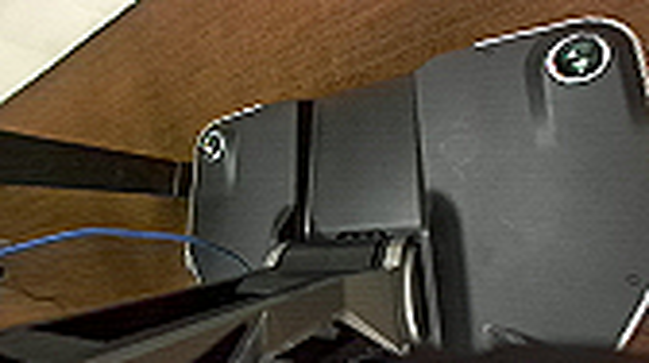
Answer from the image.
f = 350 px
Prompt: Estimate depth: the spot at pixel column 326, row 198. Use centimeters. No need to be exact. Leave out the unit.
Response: 54

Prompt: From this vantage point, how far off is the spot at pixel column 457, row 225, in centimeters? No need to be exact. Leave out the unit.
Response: 40

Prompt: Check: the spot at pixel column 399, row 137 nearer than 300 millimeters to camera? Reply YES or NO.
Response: NO

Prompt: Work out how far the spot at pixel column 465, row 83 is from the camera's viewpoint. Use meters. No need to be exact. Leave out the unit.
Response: 0.44

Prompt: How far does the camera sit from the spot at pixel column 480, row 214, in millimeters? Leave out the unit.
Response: 397

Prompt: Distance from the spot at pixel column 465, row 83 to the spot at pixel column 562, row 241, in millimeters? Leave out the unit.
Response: 213

